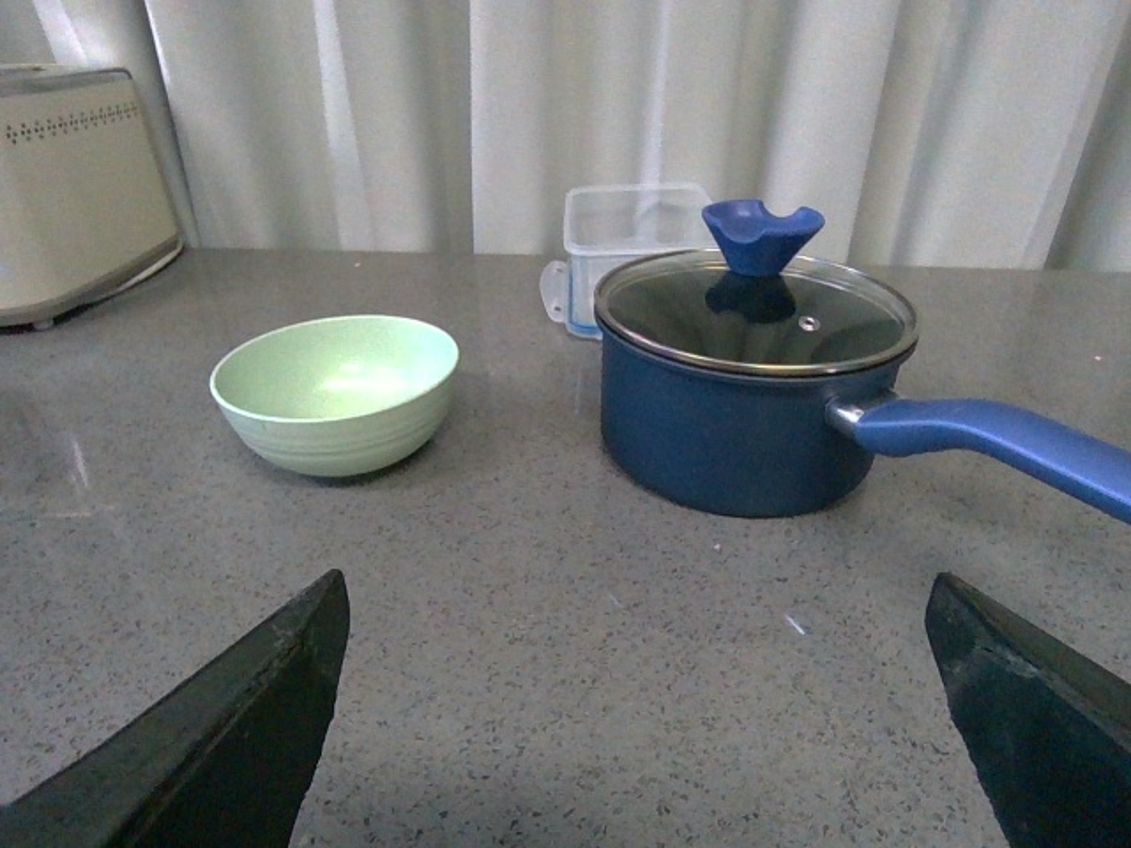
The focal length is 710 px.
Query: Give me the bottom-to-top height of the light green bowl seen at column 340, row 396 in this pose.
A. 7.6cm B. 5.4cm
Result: B
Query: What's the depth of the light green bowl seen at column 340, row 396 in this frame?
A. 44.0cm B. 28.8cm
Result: A
